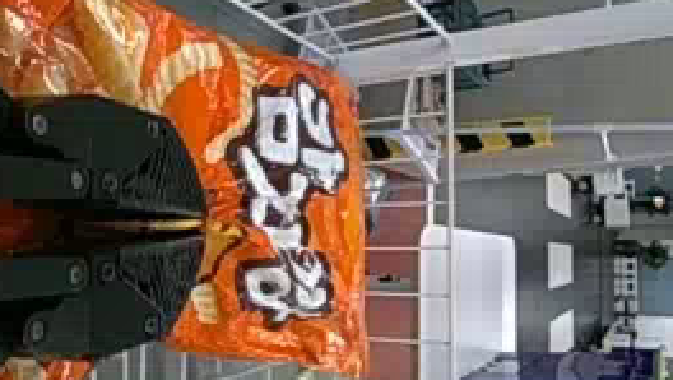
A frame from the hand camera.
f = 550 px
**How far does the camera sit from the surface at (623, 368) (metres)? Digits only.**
0.86

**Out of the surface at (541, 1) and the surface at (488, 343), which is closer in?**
surface at (488, 343)

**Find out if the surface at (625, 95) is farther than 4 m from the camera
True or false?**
False.

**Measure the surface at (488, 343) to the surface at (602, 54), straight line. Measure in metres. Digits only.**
1.20

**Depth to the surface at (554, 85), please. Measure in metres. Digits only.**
1.89

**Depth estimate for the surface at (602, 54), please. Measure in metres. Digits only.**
1.81

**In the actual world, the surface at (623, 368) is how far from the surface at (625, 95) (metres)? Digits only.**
1.20

